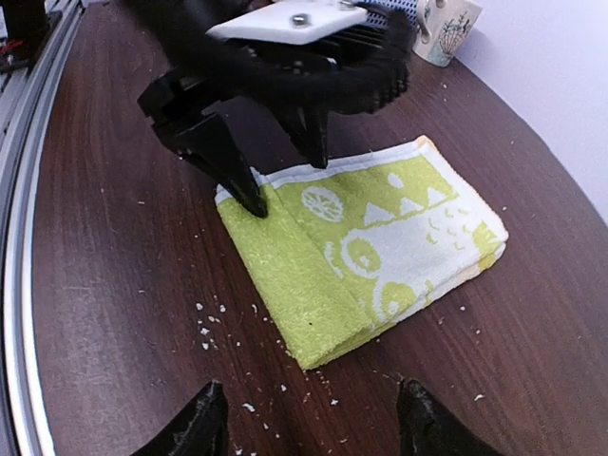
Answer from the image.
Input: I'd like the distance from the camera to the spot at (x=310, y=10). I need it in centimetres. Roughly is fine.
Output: The spot at (x=310, y=10) sits about 10 centimetres away.
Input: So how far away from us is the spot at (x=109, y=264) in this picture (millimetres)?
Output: 168 millimetres.
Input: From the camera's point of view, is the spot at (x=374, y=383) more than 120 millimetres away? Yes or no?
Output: yes
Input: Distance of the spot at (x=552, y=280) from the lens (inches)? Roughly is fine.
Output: Roughly 10 inches from the viewpoint.
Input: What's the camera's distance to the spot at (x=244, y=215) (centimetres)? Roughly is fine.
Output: Estimated at 20 centimetres.
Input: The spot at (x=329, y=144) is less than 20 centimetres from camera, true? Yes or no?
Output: no
